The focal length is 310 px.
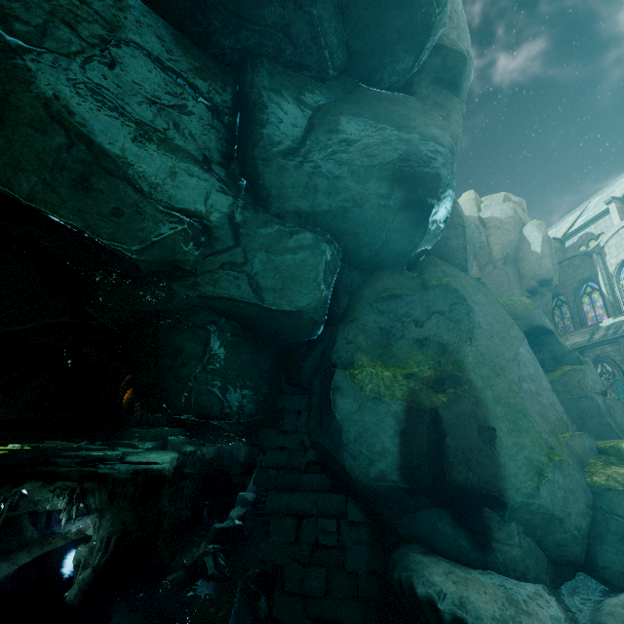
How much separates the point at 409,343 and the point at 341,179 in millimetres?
3529

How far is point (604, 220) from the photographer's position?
27359mm

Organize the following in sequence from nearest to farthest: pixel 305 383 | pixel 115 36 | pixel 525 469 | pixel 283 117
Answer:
pixel 525 469, pixel 115 36, pixel 283 117, pixel 305 383

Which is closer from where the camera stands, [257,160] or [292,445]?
[257,160]

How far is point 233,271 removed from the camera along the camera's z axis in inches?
232

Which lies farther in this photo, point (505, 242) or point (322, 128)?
point (505, 242)

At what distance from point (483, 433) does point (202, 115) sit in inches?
281

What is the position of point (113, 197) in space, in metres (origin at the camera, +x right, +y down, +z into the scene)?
(-3.00, -1.73, 4.72)

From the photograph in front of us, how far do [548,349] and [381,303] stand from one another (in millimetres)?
4986

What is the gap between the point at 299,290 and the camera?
6.25 metres

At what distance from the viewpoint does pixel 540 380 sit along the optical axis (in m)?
6.47

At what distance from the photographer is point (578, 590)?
4.20 meters

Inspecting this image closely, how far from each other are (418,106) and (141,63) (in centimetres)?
525

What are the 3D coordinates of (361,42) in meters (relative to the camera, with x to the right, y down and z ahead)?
(1.00, -5.49, 6.36)

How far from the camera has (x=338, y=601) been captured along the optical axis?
6.22 metres

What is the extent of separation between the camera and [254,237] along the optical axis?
609cm

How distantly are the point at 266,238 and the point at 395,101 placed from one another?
4028mm

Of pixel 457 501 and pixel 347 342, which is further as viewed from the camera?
pixel 347 342

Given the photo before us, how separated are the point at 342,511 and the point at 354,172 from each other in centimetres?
702

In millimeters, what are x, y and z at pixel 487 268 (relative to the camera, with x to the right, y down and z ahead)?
(15259, -3783, 27203)

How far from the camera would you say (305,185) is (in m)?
5.96

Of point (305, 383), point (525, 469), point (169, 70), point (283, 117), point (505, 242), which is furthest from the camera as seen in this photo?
point (505, 242)

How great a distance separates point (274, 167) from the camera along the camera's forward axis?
5.91m
